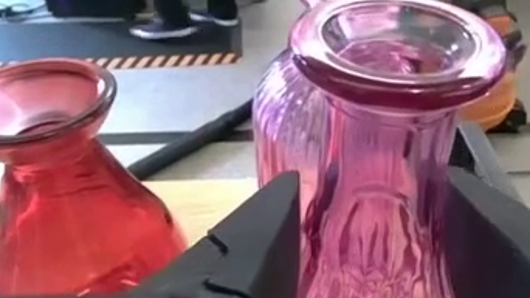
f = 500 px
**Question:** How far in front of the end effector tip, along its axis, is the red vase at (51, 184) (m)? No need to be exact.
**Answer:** Approximately 0.03 m.

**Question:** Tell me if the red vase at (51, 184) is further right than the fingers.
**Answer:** Nope

